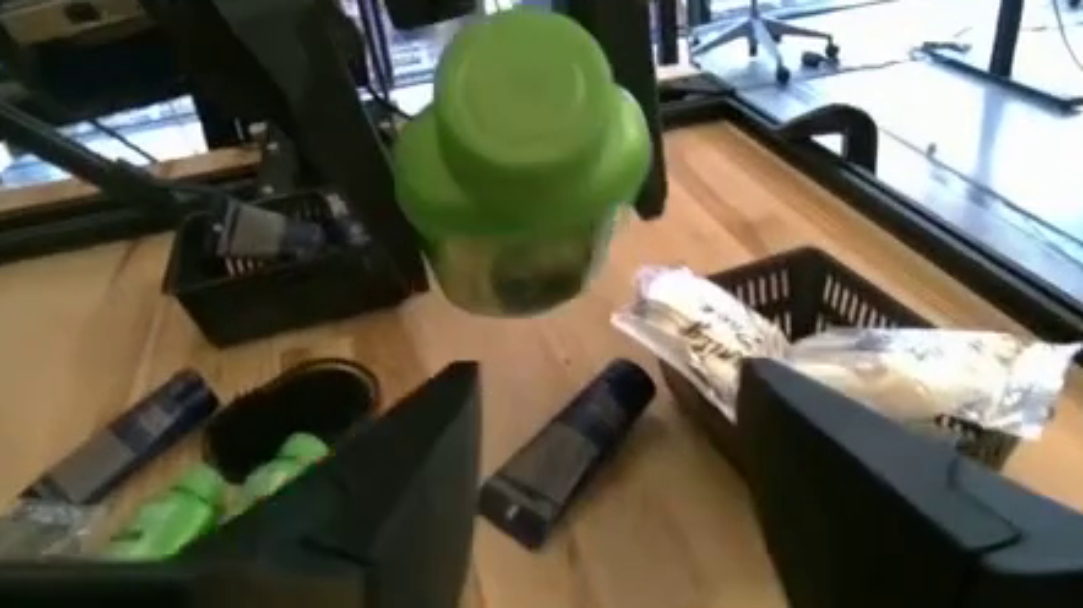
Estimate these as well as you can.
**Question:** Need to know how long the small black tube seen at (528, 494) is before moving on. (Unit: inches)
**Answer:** 3.9in

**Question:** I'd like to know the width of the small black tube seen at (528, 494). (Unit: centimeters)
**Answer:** 3.1cm

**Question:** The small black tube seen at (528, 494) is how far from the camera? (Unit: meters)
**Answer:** 0.356m

